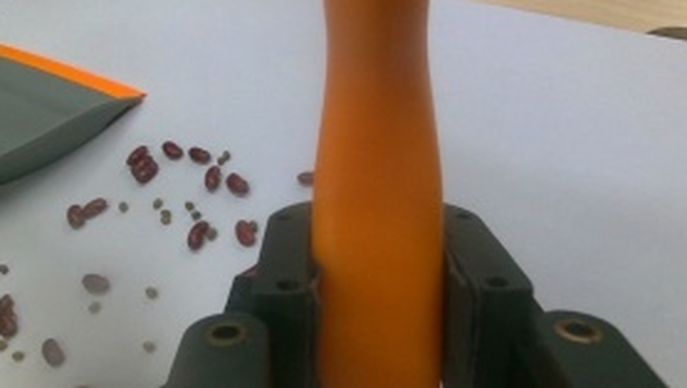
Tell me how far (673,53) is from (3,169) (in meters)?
0.39

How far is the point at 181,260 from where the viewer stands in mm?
266

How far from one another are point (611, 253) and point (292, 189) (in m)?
0.15

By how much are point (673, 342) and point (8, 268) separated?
0.32 meters

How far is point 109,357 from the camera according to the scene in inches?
9.33

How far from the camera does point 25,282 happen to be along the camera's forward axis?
271mm

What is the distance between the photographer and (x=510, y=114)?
0.30 metres

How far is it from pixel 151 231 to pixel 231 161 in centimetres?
5.9

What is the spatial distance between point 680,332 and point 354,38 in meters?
0.20

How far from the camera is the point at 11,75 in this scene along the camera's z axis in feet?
1.29

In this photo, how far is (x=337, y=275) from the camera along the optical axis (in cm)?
8.5

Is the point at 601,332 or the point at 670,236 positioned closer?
the point at 601,332

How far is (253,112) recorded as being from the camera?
0.33 meters

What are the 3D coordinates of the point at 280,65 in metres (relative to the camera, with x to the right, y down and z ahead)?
(-0.042, -0.085, 0.358)

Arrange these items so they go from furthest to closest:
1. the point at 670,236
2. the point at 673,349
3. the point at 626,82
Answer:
1. the point at 626,82
2. the point at 670,236
3. the point at 673,349

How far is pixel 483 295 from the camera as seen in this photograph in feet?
0.25

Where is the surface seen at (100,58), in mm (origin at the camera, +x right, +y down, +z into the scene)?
(-184, -103, 400)

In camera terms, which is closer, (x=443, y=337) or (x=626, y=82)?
(x=443, y=337)

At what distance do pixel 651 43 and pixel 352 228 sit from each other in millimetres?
308

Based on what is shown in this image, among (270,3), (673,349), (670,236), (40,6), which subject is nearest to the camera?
(673,349)

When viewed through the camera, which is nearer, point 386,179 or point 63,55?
point 386,179

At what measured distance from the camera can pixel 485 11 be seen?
0.36 meters

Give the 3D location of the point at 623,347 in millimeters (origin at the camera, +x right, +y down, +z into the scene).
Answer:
(34, 19, 67)
